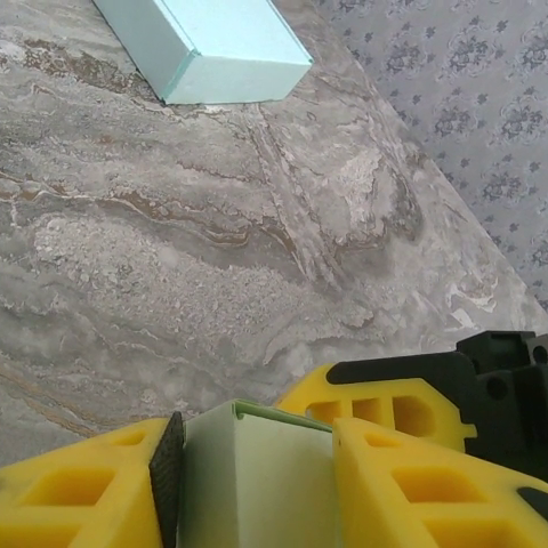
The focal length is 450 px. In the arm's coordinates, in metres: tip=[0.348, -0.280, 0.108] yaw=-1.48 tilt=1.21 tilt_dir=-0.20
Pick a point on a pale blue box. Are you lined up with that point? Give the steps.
Pale blue box: at (209, 51)
Where the gripper would land if lowered vertically: (252, 443)
Gap right in the image: about 0.000 m
Gap up in the image: about 0.245 m
Image right, in the arm's axes = (cos(yaw), sin(yaw)) = (cos(-1.48), sin(-1.48)) = (0.091, -0.996)
Image up, in the arm's axes = (-sin(yaw), cos(yaw)) = (0.996, 0.091)
Move = gap right * image right + gap up * image up = 0.000 * (0.091, -0.996) + 0.245 * (0.996, 0.091) = (0.244, 0.022) m
Goal = tip + move = (0.348, -0.280) + (0.244, 0.022) = (0.592, -0.258) m
Length of the move = sqrt(0.244^2 + 0.022^2) = 0.245 m
Lined up (within 0.02 m)? 0.245 >= 0.02, so no
